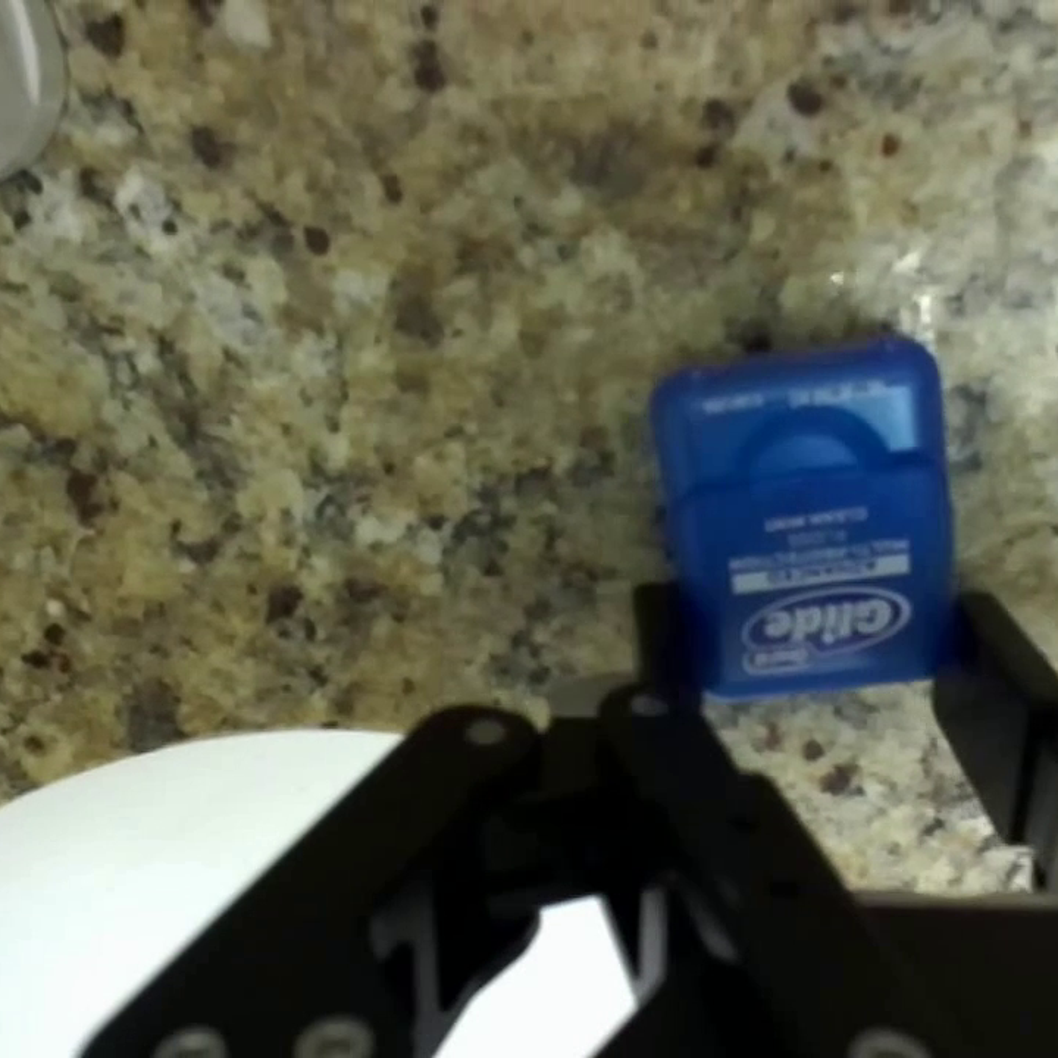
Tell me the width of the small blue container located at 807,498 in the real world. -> I'd estimate 3.9 cm.
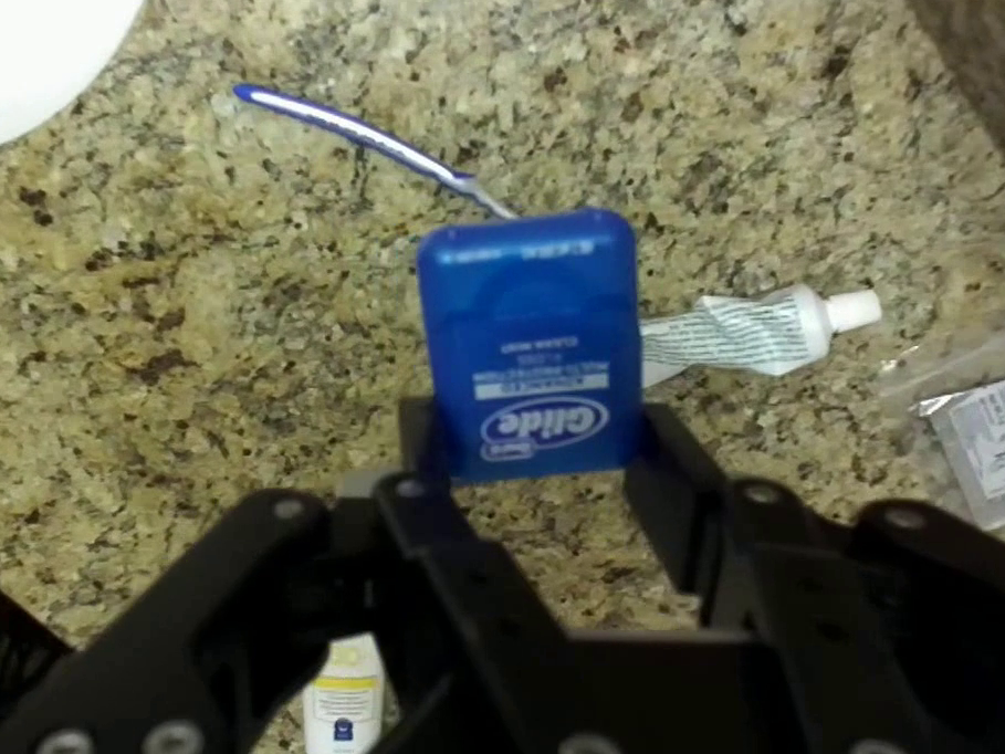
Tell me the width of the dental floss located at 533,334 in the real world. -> I'd estimate 4.1 cm.
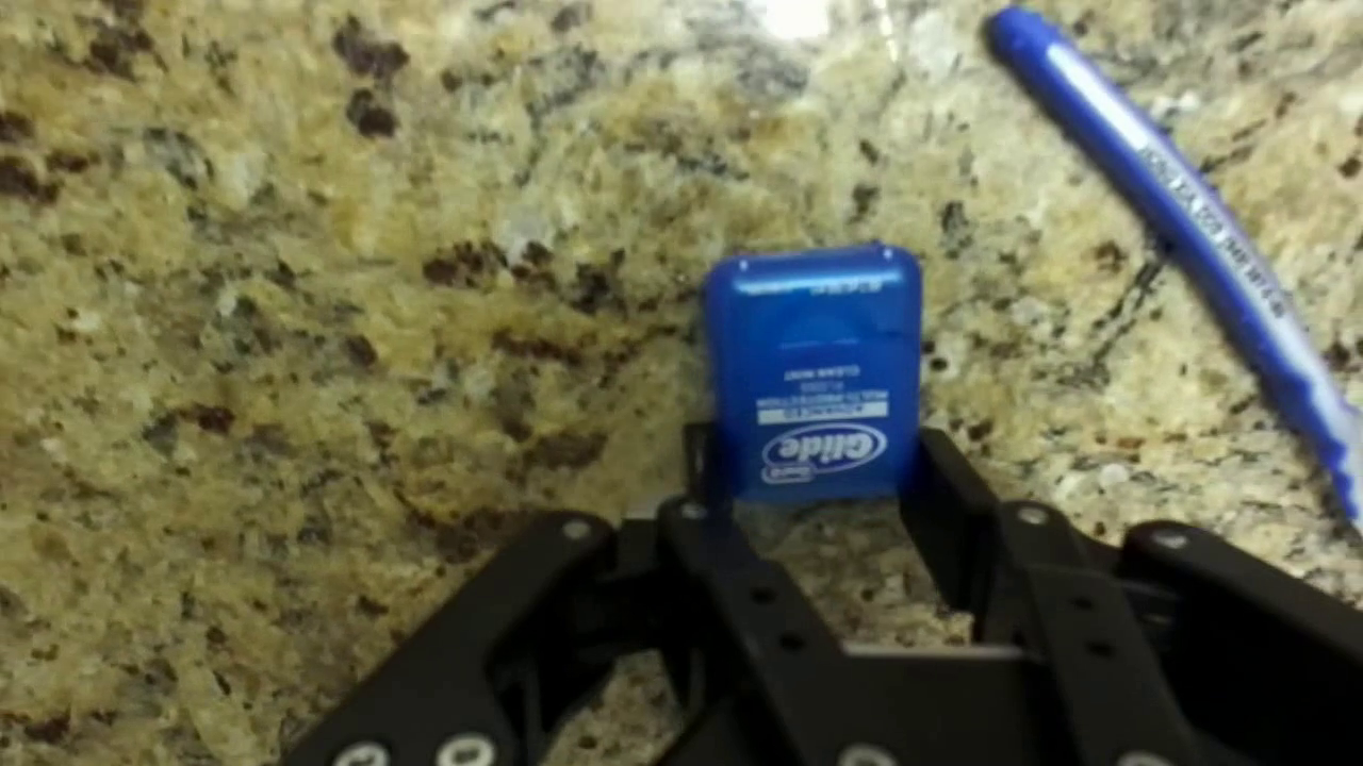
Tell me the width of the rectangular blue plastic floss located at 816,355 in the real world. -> I'd estimate 4.0 cm.
